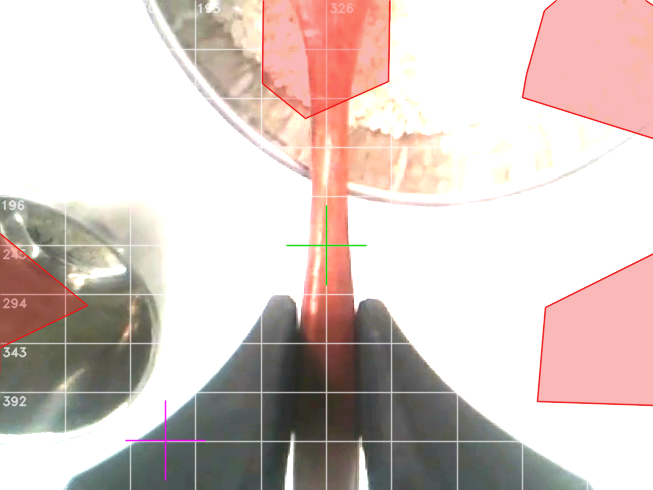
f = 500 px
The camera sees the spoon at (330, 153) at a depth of 10.2cm.
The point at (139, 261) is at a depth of 10.3cm.
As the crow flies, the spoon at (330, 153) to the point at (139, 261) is 4.5cm.
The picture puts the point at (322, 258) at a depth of 10.1cm.
